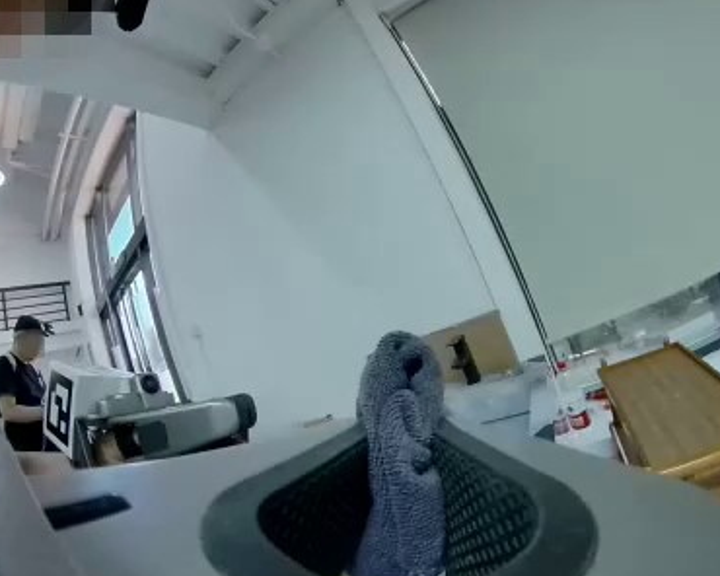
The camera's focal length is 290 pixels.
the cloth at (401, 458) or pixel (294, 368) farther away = pixel (294, 368)
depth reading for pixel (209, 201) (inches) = 71
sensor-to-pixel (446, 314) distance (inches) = 42
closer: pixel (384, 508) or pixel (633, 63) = pixel (384, 508)
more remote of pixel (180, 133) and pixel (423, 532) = pixel (180, 133)
